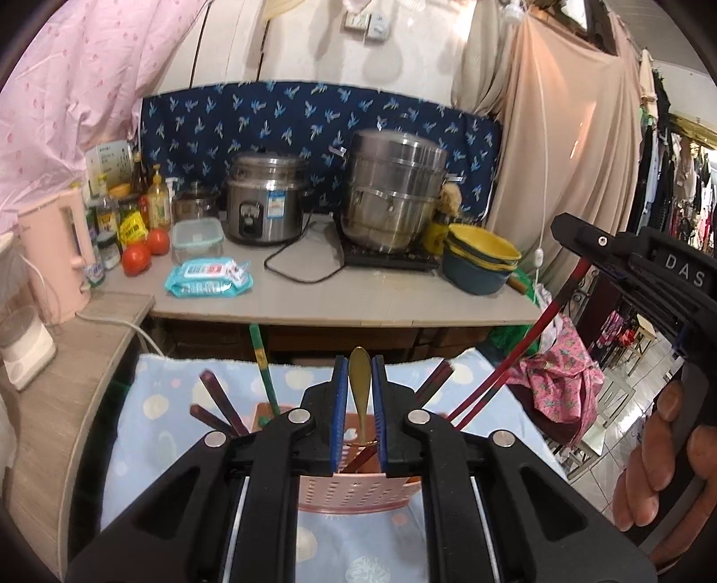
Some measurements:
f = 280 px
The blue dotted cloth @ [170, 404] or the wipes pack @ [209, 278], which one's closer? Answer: blue dotted cloth
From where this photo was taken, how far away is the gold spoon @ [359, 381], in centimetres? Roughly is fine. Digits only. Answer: 12
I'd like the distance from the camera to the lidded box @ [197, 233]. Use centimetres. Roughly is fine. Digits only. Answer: 63
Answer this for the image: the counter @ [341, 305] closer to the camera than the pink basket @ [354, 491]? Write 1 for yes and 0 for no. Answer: 0
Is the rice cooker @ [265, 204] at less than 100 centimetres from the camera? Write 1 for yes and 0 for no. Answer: 1
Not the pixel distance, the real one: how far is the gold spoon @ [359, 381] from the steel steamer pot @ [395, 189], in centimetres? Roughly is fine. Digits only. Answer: 62
